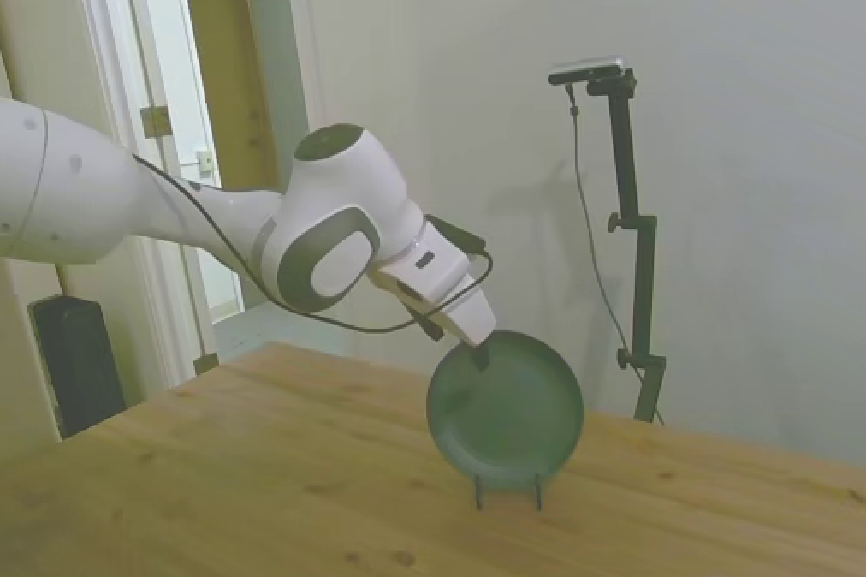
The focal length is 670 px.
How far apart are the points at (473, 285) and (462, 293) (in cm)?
1.4
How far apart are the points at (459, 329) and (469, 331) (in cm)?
1.3
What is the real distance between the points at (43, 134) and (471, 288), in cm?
40.7
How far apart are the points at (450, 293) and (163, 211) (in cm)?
28.8
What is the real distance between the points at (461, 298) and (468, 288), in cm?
1.3
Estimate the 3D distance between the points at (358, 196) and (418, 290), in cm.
11.4
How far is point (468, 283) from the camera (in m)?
0.675
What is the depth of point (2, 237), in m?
0.444
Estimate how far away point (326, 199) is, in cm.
60.8
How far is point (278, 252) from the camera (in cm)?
60.2
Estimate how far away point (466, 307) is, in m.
0.673
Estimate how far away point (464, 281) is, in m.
0.676
